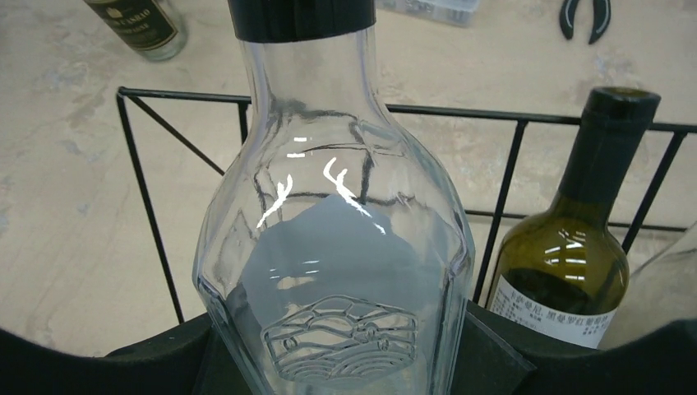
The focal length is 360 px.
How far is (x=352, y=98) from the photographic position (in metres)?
0.09

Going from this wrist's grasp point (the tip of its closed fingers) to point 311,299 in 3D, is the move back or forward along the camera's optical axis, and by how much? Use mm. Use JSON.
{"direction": "back", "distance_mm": 57}

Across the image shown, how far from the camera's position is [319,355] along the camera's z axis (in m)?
0.09

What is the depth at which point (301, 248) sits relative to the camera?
8.8 cm

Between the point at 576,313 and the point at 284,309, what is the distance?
0.635ft

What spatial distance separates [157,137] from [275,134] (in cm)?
44.5

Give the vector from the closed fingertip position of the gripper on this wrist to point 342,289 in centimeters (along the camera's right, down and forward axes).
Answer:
(-0.1, -1.4, -5.7)

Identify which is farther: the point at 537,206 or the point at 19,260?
the point at 19,260

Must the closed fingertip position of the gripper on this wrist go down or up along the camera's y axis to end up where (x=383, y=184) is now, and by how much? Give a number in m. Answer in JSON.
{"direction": "up", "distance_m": 0.040}

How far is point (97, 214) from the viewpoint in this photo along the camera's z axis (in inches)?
17.26

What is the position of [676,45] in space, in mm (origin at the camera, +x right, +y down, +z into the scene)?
(394, -191, 433)

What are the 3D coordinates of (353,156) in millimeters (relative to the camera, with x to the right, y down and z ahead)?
(0, -11, 89)

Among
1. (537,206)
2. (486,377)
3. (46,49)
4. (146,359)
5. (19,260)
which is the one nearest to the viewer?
(146,359)

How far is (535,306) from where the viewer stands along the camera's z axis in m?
0.22

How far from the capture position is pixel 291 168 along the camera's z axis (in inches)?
3.50

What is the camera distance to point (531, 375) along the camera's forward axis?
6.2 cm

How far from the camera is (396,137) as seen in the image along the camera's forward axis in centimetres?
9.3

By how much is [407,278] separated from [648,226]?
41.1 centimetres

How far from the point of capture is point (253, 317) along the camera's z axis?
0.09m

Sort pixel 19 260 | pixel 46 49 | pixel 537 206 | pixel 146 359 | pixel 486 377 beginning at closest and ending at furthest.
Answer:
pixel 146 359 → pixel 486 377 → pixel 537 206 → pixel 19 260 → pixel 46 49

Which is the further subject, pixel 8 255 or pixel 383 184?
pixel 8 255

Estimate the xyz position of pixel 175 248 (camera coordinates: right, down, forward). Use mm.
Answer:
(-210, 54, 417)

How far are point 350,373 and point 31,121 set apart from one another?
61.3cm

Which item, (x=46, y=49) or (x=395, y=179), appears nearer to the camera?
(x=395, y=179)

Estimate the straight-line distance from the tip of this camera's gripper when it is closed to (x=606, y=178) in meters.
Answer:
0.14

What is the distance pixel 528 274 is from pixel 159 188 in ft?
1.37

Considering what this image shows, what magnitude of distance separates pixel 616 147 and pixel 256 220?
16.9 cm
